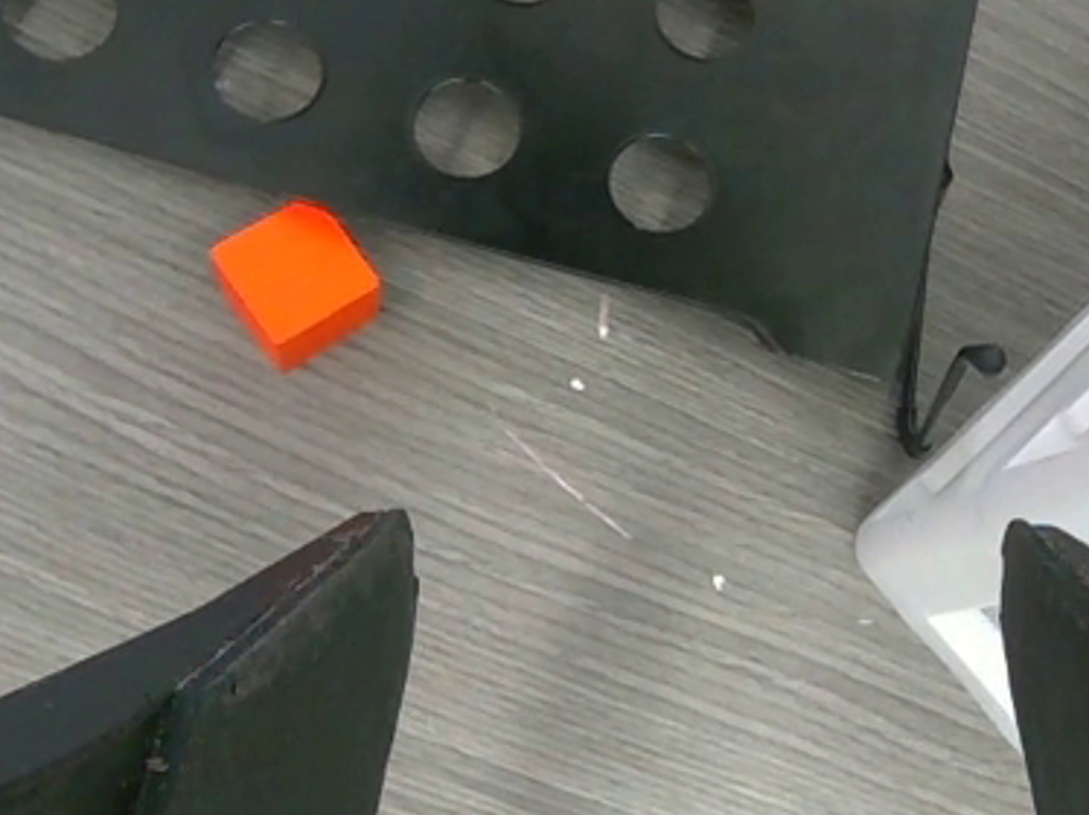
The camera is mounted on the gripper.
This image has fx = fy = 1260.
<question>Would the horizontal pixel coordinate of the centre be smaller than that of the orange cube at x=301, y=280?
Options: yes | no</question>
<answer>no</answer>
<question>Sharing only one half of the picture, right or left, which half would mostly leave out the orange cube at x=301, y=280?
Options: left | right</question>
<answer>right</answer>
